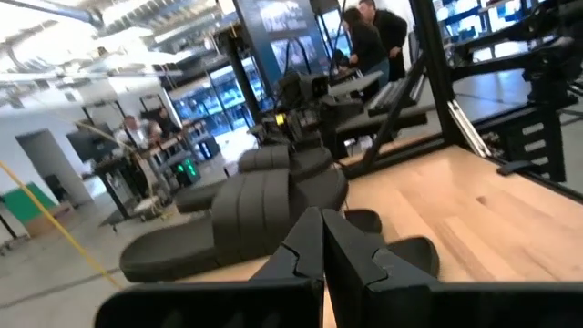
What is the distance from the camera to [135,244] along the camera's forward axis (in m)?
0.333

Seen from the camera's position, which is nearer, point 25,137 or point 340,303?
point 340,303

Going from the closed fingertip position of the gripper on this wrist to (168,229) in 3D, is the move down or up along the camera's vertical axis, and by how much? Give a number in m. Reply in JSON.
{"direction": "down", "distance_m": 0.054}

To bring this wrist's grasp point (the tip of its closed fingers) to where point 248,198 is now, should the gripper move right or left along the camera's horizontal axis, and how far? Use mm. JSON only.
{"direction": "left", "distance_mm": 59}

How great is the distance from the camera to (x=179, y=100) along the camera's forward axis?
527.1 cm

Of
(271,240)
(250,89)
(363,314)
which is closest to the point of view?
(363,314)

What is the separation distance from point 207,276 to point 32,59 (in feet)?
18.841

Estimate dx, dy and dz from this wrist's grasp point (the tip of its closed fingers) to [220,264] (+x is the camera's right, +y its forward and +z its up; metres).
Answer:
(-0.083, 0.184, -0.078)

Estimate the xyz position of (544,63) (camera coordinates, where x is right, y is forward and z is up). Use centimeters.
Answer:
(56.3, 65.8, 23.4)

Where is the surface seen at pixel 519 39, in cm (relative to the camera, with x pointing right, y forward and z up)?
(52.9, 68.5, 29.9)

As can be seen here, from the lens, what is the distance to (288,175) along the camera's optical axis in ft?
1.080

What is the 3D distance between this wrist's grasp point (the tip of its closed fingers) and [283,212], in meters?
0.193

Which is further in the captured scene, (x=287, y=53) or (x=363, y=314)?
(x=287, y=53)

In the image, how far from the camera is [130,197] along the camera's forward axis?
432.5 centimetres

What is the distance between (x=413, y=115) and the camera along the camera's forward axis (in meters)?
0.892

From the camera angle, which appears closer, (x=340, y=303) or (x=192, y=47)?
(x=340, y=303)

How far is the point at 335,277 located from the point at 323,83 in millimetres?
577

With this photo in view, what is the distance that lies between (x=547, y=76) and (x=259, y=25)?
89.7 cm

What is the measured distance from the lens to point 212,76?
17.301 feet

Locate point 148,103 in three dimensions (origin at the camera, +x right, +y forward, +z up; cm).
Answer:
(-260.1, 522.2, 113.6)

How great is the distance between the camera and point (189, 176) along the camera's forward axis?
4973 millimetres

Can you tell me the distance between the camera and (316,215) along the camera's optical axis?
98mm

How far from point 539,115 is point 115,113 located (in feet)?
18.432

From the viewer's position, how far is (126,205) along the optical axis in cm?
430.4

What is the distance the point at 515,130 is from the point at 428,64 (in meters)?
0.264

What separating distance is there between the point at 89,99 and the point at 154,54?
137.4cm

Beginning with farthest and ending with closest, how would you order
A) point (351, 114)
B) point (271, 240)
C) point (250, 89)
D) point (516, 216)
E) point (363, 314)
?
1. point (250, 89)
2. point (351, 114)
3. point (516, 216)
4. point (271, 240)
5. point (363, 314)
